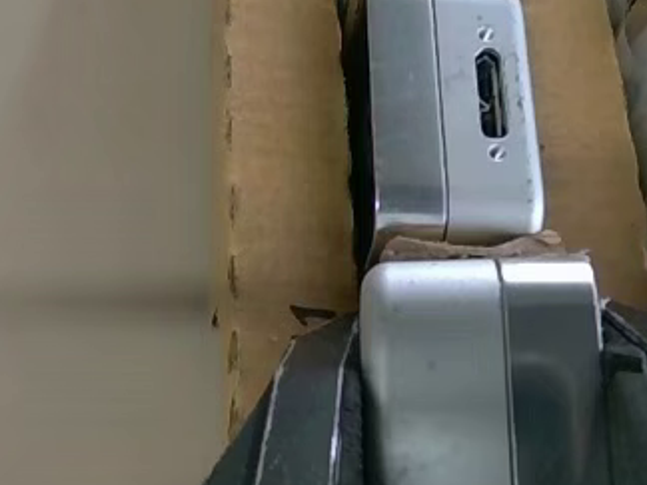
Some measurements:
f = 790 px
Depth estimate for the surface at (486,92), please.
Close to 104 mm.
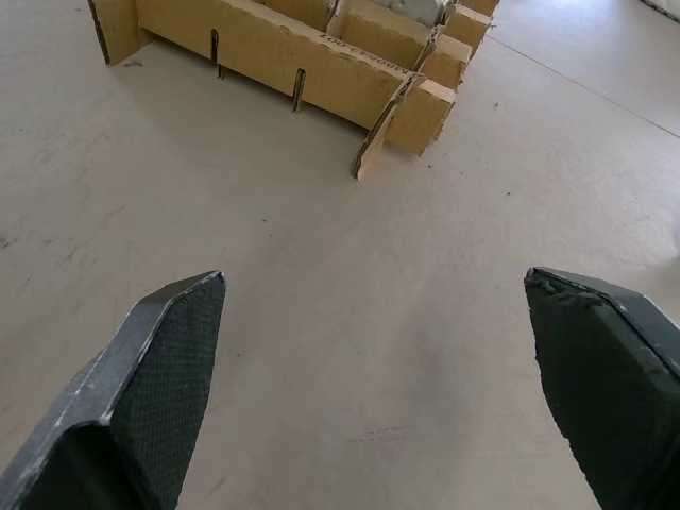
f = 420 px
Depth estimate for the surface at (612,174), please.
Close to 242 mm.
